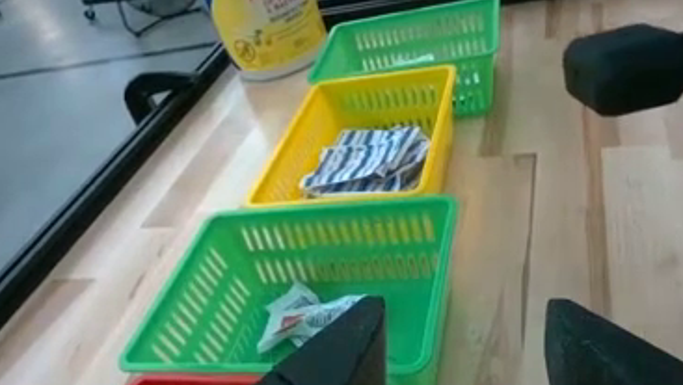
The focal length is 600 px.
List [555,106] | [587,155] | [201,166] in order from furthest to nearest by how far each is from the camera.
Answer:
[201,166] > [555,106] > [587,155]

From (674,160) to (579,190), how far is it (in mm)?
66

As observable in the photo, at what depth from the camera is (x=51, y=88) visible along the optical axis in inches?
149.01

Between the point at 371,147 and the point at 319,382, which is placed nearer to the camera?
the point at 319,382

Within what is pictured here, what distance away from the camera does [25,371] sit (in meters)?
0.404

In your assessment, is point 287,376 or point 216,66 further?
point 216,66

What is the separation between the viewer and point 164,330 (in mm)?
322

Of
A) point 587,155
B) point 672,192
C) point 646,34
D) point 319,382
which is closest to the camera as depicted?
point 319,382

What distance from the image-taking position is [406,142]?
1.384 ft

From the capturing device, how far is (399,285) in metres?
0.354

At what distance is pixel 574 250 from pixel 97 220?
392mm

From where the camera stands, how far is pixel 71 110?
3.432 m

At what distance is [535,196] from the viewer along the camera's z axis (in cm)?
38.7

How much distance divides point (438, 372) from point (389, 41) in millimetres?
356

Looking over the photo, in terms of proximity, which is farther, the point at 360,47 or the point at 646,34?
the point at 360,47

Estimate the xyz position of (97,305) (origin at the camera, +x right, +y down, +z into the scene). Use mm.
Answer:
(-167, 79, 437)

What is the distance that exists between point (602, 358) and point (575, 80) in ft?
0.688

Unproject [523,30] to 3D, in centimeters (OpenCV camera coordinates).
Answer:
(18.2, -16.1, 59.0)

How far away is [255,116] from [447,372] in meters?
0.380

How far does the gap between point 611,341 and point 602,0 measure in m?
0.602

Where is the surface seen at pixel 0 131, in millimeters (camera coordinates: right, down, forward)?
(-1804, -322, 3463)

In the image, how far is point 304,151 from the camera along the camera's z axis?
0.443 m

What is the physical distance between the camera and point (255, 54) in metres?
0.657
